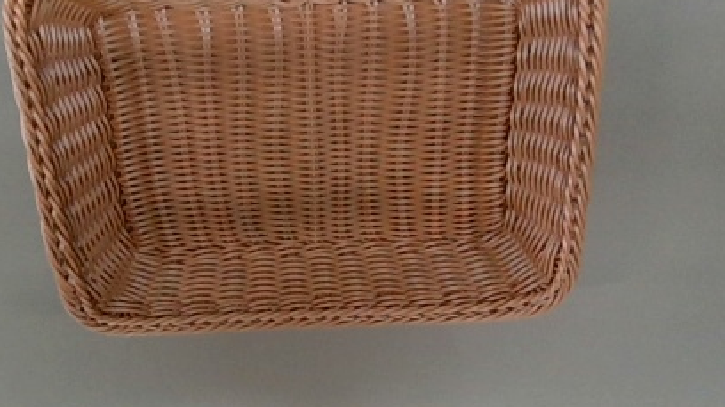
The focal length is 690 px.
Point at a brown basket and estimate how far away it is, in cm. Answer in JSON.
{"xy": [281, 135], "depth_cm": 47.3}
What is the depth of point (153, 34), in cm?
44.3
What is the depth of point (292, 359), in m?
0.544
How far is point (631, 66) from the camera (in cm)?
46.7
